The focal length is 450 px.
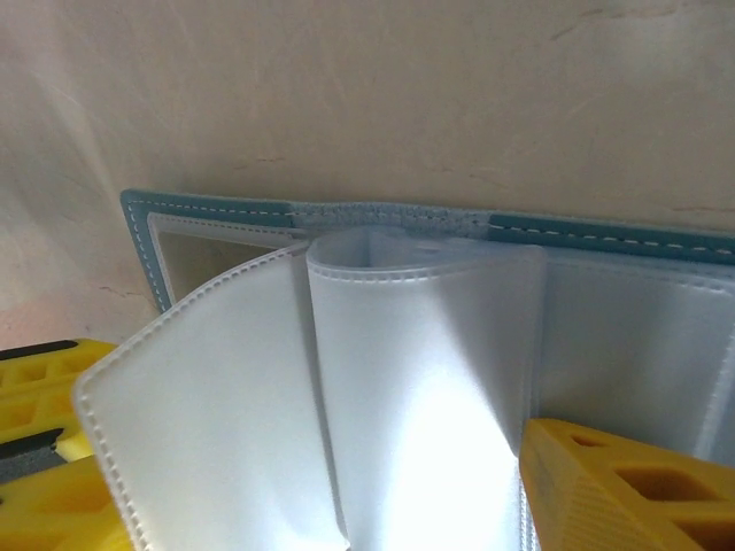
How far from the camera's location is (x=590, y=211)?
0.076 m

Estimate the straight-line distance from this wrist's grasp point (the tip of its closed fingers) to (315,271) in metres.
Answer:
0.038

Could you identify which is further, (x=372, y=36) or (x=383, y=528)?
(x=383, y=528)

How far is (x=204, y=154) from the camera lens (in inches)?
4.61

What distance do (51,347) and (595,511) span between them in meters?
0.159

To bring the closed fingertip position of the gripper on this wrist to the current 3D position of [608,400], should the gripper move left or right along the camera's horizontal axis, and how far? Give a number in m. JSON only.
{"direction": "right", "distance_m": 0.045}

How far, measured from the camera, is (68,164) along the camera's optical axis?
152 millimetres

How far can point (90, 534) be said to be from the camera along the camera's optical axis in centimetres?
5.6

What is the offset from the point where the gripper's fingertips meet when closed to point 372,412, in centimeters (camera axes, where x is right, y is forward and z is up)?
(0.1, 0.4, 0.6)

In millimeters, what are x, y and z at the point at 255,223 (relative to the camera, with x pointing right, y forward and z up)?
(-26, 112, 13)

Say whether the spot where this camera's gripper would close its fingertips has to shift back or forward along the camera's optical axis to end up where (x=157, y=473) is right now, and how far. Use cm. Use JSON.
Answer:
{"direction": "back", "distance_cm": 2.0}

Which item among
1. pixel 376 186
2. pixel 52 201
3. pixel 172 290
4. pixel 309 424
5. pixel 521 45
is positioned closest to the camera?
pixel 521 45

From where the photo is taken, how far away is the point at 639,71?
0.214 feet

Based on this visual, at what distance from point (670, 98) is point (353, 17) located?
5.5cm

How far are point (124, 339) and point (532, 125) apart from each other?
0.171 meters

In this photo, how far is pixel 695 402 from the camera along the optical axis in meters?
0.077

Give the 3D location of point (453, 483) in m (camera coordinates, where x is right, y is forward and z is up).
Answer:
(0.021, 0.102, -0.047)

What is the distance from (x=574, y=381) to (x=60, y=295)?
0.205 metres

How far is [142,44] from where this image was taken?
4.45 inches

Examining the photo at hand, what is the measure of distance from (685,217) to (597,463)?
41 millimetres

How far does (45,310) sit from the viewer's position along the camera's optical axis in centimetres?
21.1

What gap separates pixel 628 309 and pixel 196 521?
86mm

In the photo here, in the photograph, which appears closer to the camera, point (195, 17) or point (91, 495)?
point (91, 495)

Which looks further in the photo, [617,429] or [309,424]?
[309,424]

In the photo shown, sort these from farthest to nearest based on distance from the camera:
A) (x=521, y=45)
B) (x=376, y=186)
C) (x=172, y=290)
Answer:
(x=172, y=290), (x=376, y=186), (x=521, y=45)

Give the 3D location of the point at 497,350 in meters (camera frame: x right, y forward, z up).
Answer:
(0.026, 0.088, -0.014)

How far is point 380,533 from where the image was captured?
11.2 cm
